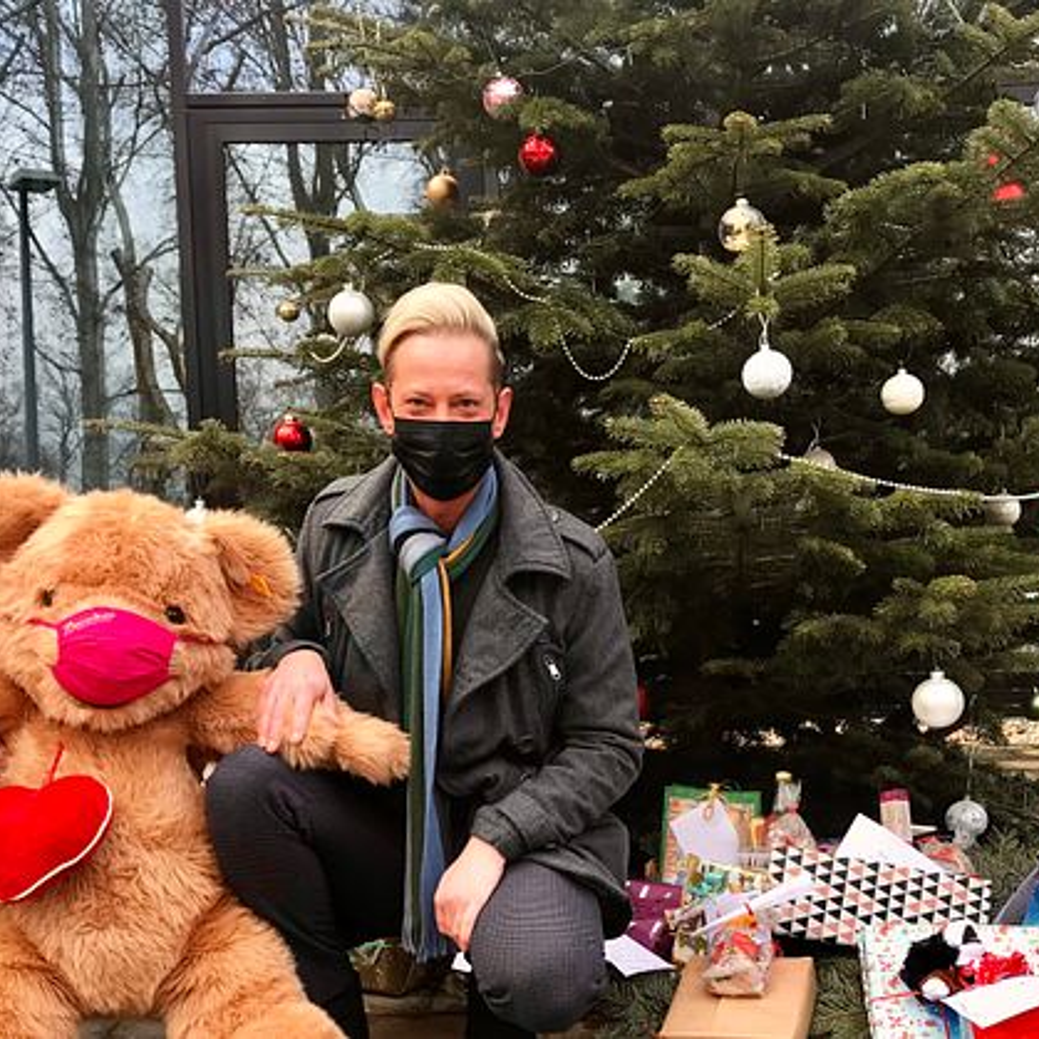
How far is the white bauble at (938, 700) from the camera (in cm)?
280.3
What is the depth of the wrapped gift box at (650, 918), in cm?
274.4
